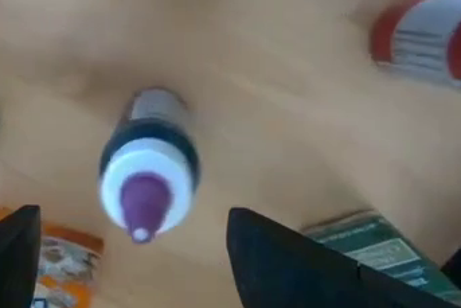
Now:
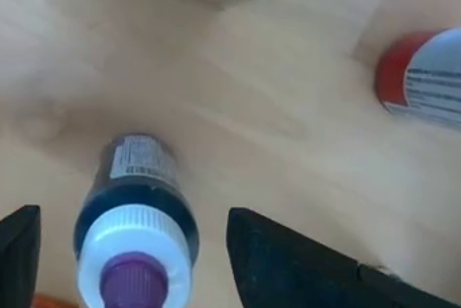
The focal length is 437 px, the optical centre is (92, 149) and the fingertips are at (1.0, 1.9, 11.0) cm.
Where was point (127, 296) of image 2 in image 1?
[139, 199]
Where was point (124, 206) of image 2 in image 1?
[141, 139]
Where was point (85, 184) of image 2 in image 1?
[108, 131]
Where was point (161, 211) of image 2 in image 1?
[170, 144]
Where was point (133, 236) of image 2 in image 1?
[147, 160]
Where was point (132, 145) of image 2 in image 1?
[150, 97]
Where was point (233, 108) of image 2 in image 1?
[241, 65]
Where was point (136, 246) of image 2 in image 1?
[149, 167]
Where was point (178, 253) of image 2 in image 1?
[183, 176]
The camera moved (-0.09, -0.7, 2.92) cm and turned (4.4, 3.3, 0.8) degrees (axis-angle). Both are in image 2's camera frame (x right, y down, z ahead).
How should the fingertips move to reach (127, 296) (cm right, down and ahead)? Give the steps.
Same point in image 1: (139, 199)
Lens distortion: small
Corrected for the turn = (139, 199) rotated by (-4.4, -3.3, -0.8) degrees = (115, 233)
Parallax in y = 233 − 296 = -63 px
Pixels from centre = 233 − 149 = 84 px
Depth = (focal length × move down − pixels from centre × move ahead) / parallax = (437 × (-0.7) − 84 × 2.92) / (-63) = (-305.9 − 245.28) / (-63) = -551.18 / (-63) = 8.7 cm
Right of the camera = (x − centre x) × depth / focal length = (127 − 92) × 8.7 / 437 = 0.7 cm
Down from the camera = (y − centre y) × depth / focal length = (296 − 149) × 8.7 / 437 = 2.9 cm
Offset = (right, down, depth) − fingertips = (0.7, 2.9, 8.7) − (1.0, 1.9, 11.0) = (-0.3, 1.0, -2.3) cm
Is that point where the fingertips would close? yes
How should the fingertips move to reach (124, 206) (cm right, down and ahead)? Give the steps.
Same point in image 1: (141, 139)
Lens distortion: small
Corrected for the turn = (141, 139) rotated by (-4.4, -3.3, -0.8) degrees = (116, 172)
Parallax in y = 172 − 206 = -34 px
Pixels from centre = 172 − 149 = 23 px
Depth = (focal length × move down − pixels from centre × move ahead) / parallax = (437 × (-0.7) − 23 × 2.92) / (-34) = (-305.9 − 67.16) / (-34) = -373.06 / (-34) = 11.0 cm
Right of the camera = (x − centre x) × depth / focal length = (124 − 92) × 11.0 / 437 = 0.8 cm
Down from the camera = (y − centre y) × depth / focal length = (206 − 149) × 11.0 / 437 = 1.4 cm
Offset = (right, down, depth) − fingertips = (0.8, 1.4, 11.0) − (1.0, 1.9, 11.0) = (-0.2, -0.5, 0.0) cm
Is that point where the fingertips would close? yes
